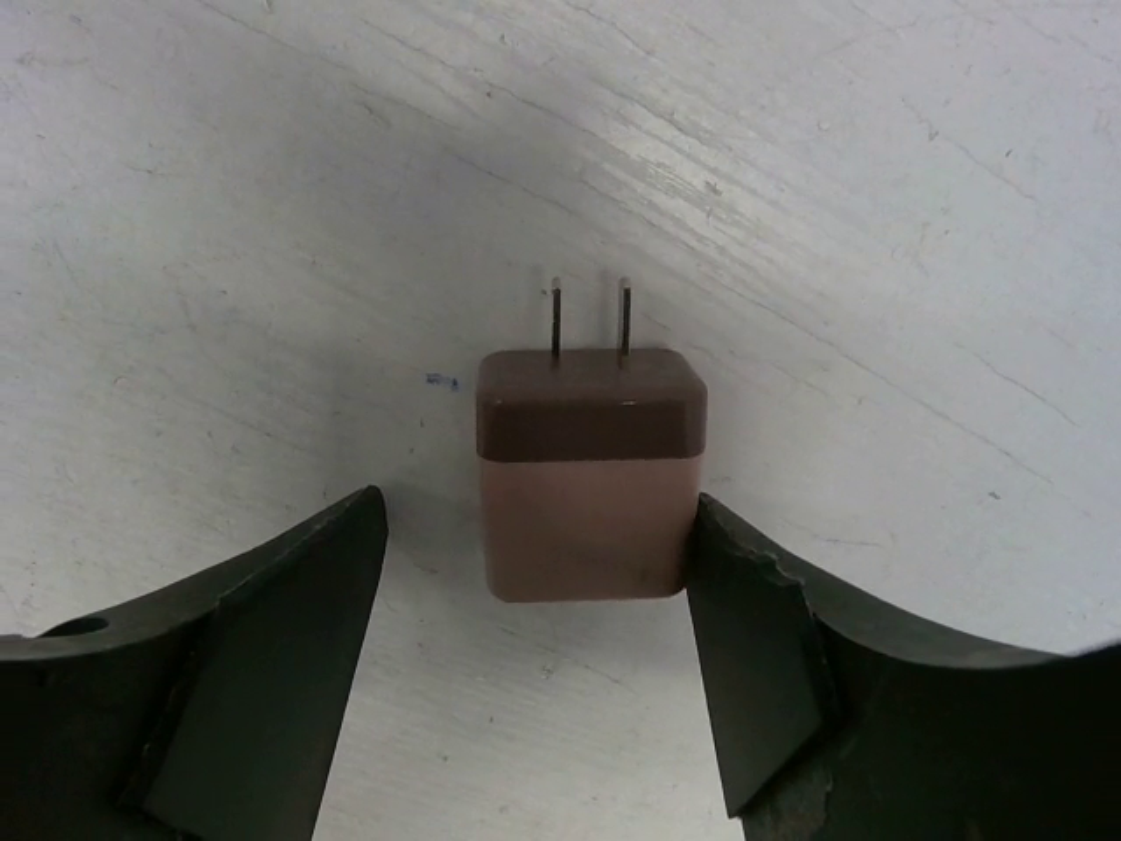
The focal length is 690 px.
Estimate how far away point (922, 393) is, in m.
0.150
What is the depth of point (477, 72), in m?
0.121
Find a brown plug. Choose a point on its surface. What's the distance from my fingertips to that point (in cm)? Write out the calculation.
Where the fingertips would meet: pixel (531, 507), depth ≈ 14.9 cm
Brown plug: pixel (589, 442), depth ≈ 12.3 cm
Ahead = object depth − fingertip depth = 12.3 − 14.9 = -2.6 cm
Right of the fingertips ≈ 1.1 cm
Down from the fingertips ≈ -1.5 cm
Total distance = √(ahead² + right² + down²) = √((-2.6)² + 1.1² + (-1.5)²) = 3.2 cm
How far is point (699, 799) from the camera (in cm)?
19.0
